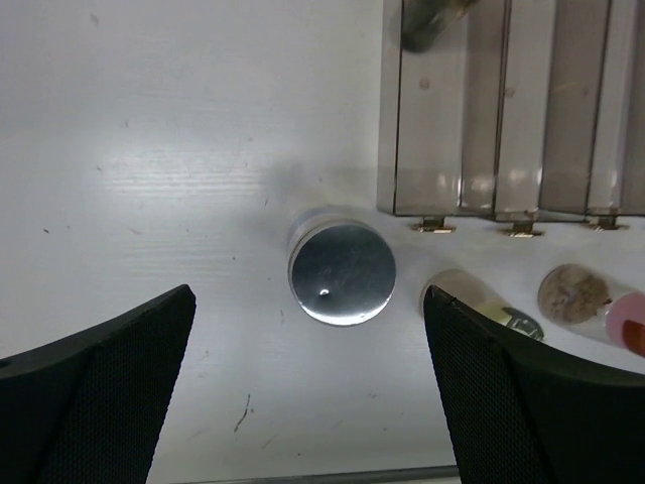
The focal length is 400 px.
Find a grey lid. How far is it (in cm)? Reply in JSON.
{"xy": [344, 271], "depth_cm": 20.8}
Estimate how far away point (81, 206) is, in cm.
33.1
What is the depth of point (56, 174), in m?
0.325
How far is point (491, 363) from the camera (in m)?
0.086
